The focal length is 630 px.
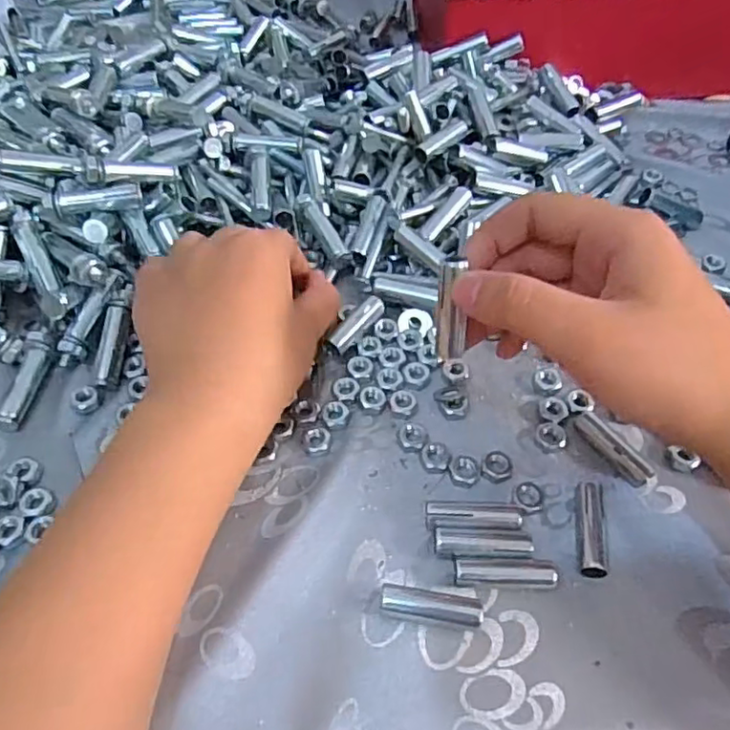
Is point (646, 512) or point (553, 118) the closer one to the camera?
point (646, 512)

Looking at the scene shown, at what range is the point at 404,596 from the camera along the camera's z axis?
0.244 meters

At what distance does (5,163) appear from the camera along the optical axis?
1.103 feet

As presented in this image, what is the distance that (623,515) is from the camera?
27.1 cm

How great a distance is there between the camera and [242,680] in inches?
9.02

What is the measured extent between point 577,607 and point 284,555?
0.118 metres

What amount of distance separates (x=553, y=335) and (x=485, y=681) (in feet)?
0.424

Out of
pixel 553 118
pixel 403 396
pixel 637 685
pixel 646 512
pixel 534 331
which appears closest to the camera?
pixel 534 331

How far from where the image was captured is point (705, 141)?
441 millimetres

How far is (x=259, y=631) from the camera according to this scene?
240mm

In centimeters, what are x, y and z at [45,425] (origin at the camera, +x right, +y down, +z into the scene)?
(-15.1, 2.9, 29.9)

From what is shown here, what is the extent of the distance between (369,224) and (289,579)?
197mm

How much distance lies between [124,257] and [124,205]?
30 mm

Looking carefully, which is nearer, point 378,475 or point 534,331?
point 534,331

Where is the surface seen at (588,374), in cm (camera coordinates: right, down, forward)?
(7.3, 0.3, 20.6)

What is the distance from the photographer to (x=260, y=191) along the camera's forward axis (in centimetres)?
35.9

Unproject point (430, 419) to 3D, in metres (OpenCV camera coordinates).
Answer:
(0.031, 0.026, 0.299)

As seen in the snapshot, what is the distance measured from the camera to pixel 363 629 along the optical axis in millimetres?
241

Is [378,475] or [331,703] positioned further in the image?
[378,475]

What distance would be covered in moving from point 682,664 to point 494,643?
0.069 metres

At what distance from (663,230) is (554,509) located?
125 mm

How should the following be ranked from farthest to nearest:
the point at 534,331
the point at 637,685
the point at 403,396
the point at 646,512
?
the point at 403,396, the point at 646,512, the point at 637,685, the point at 534,331

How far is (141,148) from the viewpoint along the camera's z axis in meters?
0.363
